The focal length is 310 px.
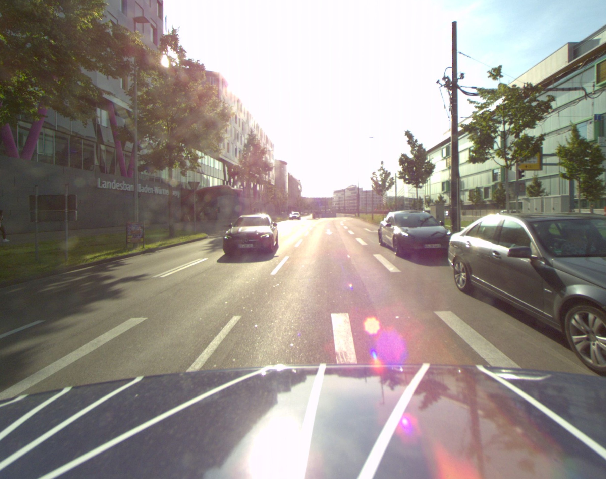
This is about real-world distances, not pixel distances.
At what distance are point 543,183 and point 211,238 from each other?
5004cm

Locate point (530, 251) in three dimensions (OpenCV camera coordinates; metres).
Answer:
(4.04, 0.21, 5.17)

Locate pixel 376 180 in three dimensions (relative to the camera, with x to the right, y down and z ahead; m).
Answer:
(7.79, -6.17, 31.09)

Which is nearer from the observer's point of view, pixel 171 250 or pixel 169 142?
pixel 171 250

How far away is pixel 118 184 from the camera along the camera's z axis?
98.2 ft

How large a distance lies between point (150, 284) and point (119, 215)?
26.6m

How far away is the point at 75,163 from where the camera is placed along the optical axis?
88.3ft

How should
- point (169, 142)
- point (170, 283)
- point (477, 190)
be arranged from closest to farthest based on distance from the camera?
1. point (170, 283)
2. point (169, 142)
3. point (477, 190)

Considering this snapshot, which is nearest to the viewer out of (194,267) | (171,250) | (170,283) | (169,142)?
(170,283)

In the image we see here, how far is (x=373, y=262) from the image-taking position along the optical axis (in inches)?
372

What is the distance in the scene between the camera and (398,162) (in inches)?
774

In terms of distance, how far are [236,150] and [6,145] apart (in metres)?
49.8

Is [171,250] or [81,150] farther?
[81,150]

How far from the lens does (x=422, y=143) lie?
62.1 feet

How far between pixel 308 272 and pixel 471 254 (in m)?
4.40

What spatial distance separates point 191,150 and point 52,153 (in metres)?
13.4

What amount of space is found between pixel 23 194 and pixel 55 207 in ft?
49.9

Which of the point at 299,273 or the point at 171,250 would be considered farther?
the point at 171,250

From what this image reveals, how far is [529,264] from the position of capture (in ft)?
11.2

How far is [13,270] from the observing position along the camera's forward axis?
9.73 m

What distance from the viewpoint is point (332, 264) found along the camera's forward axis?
9.38m

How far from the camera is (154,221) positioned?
36516 millimetres

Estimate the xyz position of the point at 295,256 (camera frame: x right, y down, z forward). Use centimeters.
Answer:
(-20, 59, 1137)
